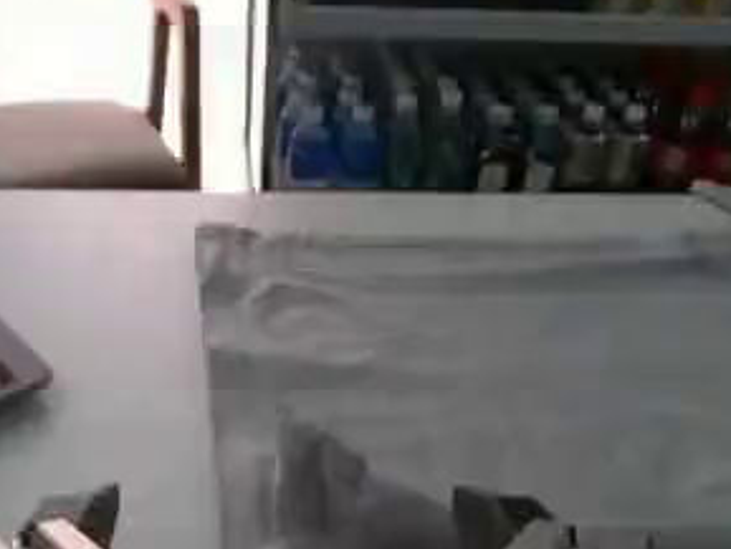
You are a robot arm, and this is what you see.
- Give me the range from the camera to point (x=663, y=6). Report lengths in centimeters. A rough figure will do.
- 129 cm
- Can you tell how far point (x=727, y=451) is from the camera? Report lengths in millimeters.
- 365 mm
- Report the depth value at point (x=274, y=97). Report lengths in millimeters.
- 1291 mm
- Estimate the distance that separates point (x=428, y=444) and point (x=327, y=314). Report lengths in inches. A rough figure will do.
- 4 in
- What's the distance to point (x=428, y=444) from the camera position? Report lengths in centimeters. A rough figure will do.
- 35 cm
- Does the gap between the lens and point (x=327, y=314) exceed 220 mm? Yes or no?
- yes
